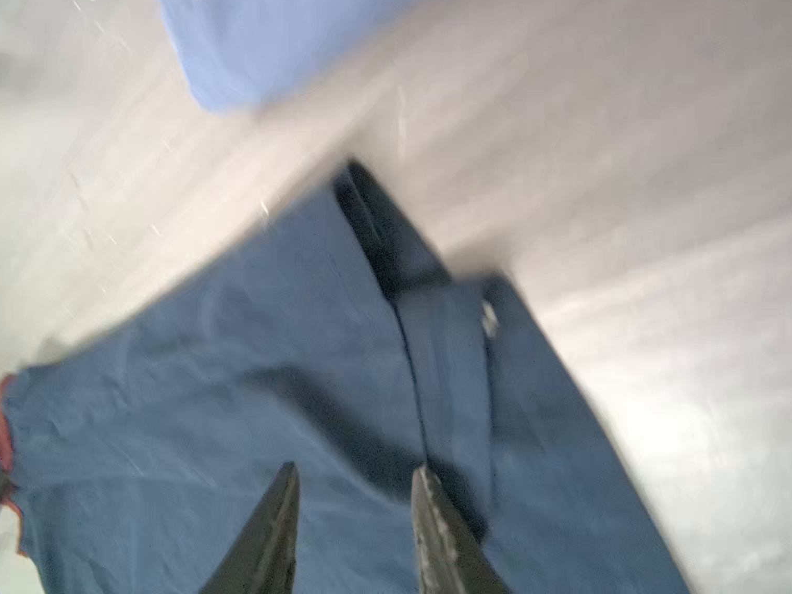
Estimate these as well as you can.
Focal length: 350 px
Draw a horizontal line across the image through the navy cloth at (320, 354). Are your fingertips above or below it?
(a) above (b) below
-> (b) below
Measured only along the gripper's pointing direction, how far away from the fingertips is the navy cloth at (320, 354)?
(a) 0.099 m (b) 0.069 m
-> (a) 0.099 m
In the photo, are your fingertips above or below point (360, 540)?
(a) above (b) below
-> (a) above
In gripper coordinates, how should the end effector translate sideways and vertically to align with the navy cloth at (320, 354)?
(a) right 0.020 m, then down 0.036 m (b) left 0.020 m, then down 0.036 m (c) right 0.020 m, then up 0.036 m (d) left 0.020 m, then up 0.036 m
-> (b) left 0.020 m, then down 0.036 m
